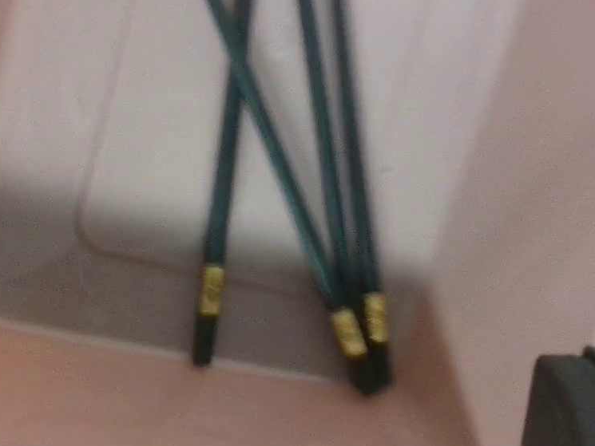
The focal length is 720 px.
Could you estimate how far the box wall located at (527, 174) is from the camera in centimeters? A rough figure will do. 25
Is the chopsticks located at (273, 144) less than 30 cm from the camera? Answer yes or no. yes
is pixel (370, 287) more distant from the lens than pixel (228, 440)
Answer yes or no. yes
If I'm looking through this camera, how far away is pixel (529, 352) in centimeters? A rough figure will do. 23
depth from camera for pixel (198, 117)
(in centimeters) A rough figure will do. 25
